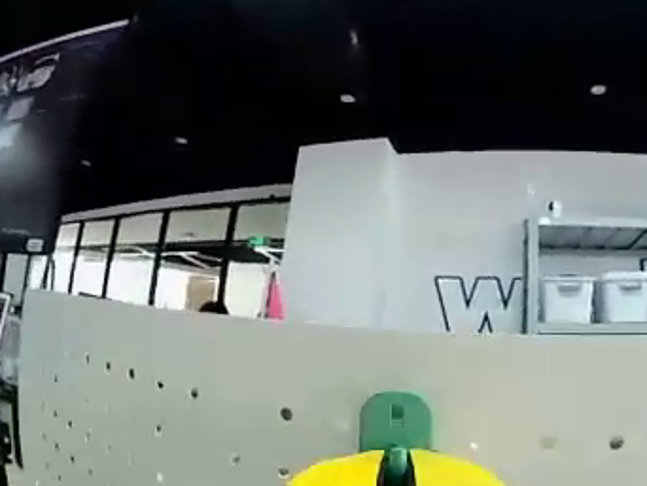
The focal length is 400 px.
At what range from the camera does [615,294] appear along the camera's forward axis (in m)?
1.599

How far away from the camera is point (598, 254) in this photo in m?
2.176

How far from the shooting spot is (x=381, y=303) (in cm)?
268.9

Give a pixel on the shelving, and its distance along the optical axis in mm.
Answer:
(534, 277), 1781 mm

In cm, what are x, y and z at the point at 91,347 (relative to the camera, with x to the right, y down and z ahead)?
(-15.1, 6.2, 21.9)

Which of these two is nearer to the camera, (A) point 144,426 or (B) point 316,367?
(B) point 316,367

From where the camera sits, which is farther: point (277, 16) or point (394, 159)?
point (394, 159)

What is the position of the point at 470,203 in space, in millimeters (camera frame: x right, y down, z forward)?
(1024, -289, 2679)

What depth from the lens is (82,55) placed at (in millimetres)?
473

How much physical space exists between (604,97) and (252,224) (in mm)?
3332

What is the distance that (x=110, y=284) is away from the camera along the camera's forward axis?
473.8cm

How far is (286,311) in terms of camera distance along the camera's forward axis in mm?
2801

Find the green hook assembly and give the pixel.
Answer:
(394, 424)

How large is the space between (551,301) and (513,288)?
66.9cm

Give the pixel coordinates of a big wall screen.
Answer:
[19,140]

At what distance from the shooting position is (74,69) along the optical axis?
46.8 centimetres

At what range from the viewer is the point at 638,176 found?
2.179 meters

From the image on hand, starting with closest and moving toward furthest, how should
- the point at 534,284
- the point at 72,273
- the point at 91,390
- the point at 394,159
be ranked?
the point at 91,390 < the point at 534,284 < the point at 394,159 < the point at 72,273

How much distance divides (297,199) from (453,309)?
139.8 cm

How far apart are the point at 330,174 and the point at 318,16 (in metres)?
1.234
